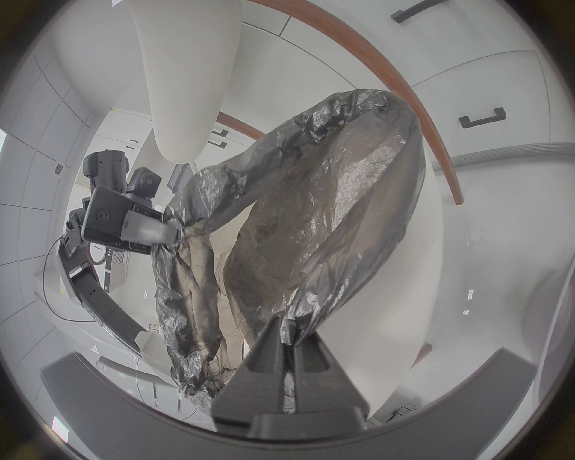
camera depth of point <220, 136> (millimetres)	463
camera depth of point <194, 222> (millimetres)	103
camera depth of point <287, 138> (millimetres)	114
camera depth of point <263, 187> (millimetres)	125
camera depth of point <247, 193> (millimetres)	122
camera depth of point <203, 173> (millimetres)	112
